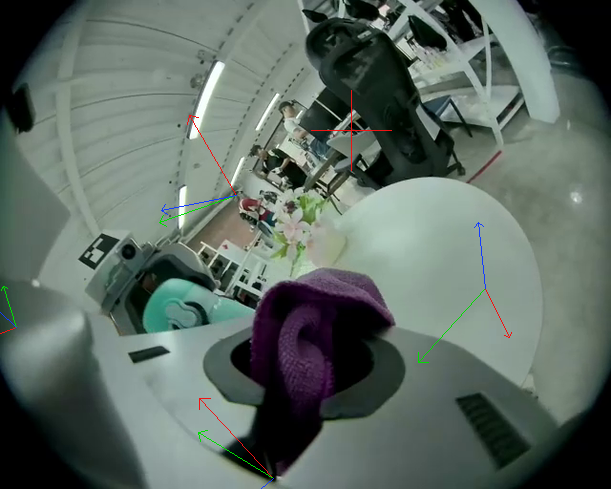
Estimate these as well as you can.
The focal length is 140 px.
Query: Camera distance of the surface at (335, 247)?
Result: 31.5 cm
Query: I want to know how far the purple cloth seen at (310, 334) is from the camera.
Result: 6.5 cm
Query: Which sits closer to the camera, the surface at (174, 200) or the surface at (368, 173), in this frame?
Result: the surface at (368, 173)
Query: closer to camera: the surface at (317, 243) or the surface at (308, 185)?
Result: the surface at (317, 243)
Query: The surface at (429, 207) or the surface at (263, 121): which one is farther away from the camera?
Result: the surface at (263, 121)
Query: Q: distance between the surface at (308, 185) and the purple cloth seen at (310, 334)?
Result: 174.5 cm
